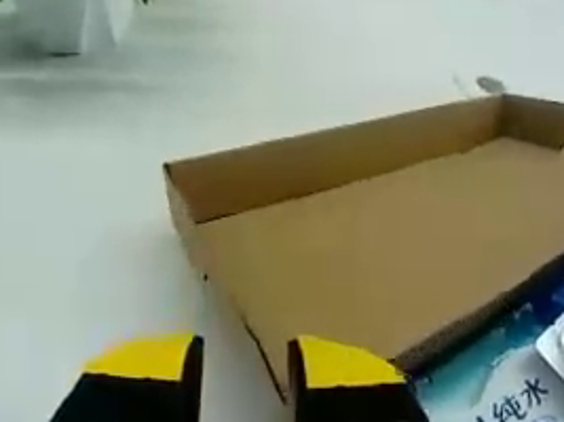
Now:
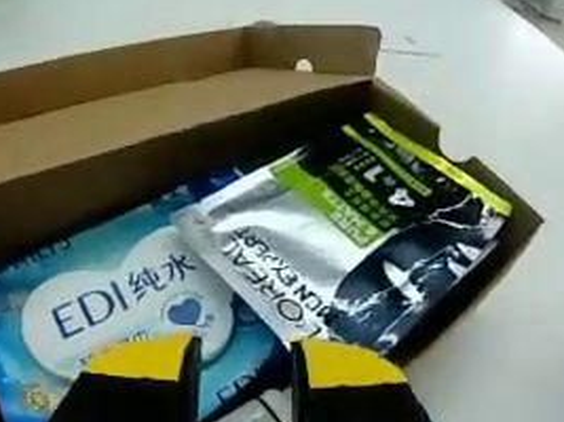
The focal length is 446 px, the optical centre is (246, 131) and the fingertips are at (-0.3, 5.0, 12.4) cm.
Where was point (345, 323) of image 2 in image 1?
out of view
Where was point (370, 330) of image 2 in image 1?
out of view
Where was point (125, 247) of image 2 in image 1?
[483, 377]
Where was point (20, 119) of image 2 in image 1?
[291, 199]
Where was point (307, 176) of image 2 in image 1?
out of view
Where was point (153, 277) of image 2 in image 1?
[514, 406]
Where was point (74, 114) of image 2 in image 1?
[353, 197]
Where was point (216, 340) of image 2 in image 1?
out of view
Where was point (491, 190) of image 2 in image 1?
out of view
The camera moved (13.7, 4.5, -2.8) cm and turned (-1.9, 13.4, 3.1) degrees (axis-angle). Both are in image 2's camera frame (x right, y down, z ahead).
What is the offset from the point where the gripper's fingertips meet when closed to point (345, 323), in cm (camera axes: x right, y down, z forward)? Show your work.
In image 1: out of view, so can't triangulate
Depth ≈ 17.5 cm
Right of the camera ≈ 4.2 cm
Down from the camera ≈ 8.2 cm
From the fingertips = (right, down, depth) − fingertips = (4.2, 8.2, 17.5) − (-0.3, 5.0, 12.4) = (4.5, 3.2, 5.1) cm
If I closed now, would that point be between the fingertips? no
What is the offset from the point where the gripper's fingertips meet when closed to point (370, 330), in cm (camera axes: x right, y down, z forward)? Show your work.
In image 1: out of view, so can't triangulate
Depth ≈ 17.3 cm
Right of the camera ≈ 5.3 cm
Down from the camera ≈ 8.6 cm
From the fingertips = (right, down, depth) − fingertips = (5.3, 8.6, 17.3) − (-0.3, 5.0, 12.4) = (5.6, 3.6, 4.9) cm
If I closed now, would that point be between the fingertips? no
